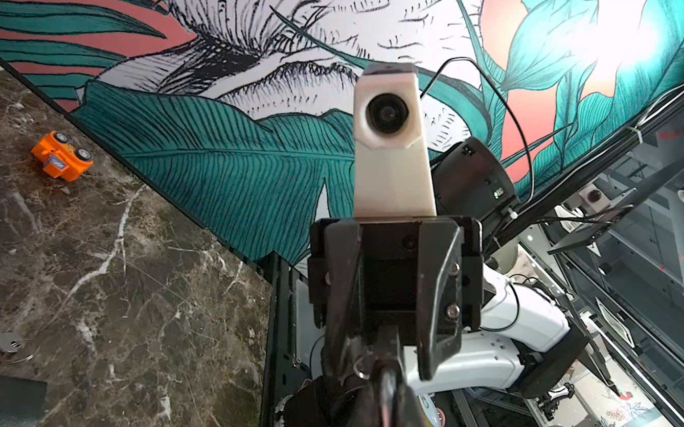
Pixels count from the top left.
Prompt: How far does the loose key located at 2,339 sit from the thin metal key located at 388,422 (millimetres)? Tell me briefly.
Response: My estimate is 315 millimetres.

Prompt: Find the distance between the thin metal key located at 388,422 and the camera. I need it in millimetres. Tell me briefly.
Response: I'd say 80 millimetres.

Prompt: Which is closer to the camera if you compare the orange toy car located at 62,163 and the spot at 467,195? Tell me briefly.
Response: That's the spot at 467,195.

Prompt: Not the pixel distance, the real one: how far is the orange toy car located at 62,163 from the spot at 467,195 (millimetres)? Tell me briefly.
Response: It comes to 397 millimetres.

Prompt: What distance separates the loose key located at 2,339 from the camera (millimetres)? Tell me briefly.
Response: Maybe 275 millimetres.

